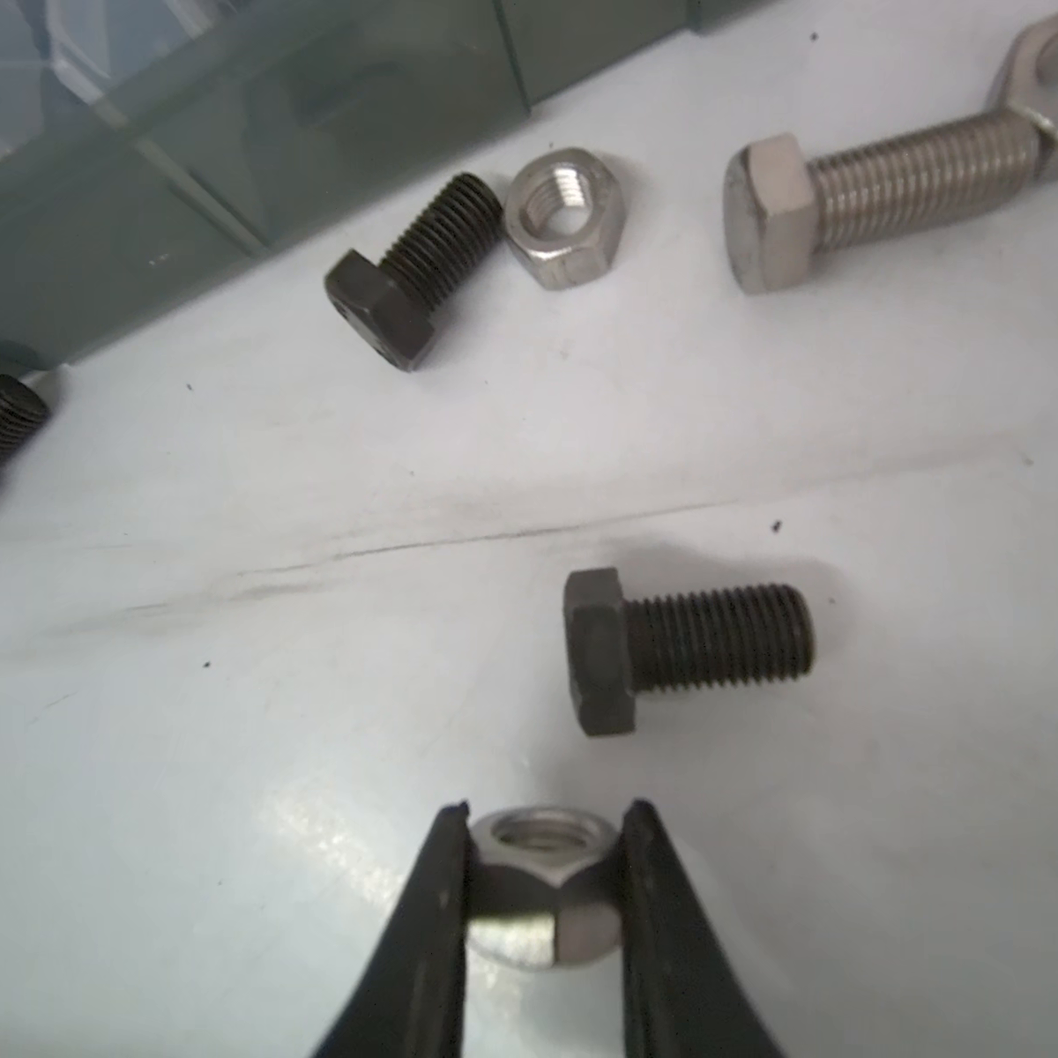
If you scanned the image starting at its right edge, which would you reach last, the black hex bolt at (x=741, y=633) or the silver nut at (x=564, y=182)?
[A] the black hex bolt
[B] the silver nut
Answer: [B] the silver nut
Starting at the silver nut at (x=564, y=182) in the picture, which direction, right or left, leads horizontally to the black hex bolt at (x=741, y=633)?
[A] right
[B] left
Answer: [A] right
